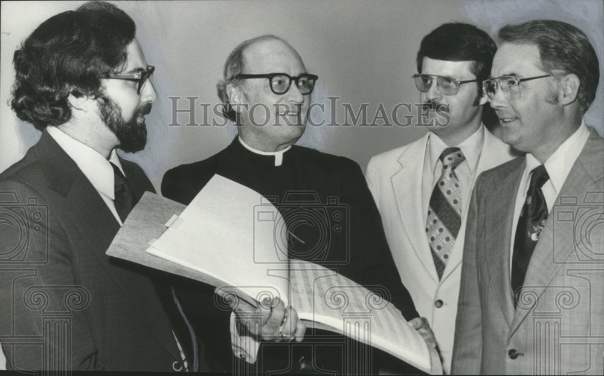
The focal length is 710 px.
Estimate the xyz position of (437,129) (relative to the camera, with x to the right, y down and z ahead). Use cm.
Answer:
(42, -18, 224)

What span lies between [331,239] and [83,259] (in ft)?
2.52

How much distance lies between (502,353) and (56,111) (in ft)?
5.18

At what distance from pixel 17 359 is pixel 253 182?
3.07 feet

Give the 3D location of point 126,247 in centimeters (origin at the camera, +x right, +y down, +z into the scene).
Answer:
(-51, 17, 209)

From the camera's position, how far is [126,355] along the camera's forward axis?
2195 millimetres

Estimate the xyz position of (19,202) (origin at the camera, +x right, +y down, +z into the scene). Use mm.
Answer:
(-911, 48, 2305)

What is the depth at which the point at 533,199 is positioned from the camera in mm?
2152

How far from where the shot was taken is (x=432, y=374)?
6.94 ft

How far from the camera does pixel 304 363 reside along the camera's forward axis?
7.32ft

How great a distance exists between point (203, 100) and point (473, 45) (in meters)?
0.87

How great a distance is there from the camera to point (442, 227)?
2.21 m

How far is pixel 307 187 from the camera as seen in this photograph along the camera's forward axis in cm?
227

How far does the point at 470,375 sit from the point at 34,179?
1483 mm

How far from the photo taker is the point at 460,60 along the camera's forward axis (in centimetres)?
221

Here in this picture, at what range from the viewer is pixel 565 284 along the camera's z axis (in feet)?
6.90

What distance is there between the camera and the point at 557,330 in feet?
6.91

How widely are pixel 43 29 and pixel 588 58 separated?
174cm
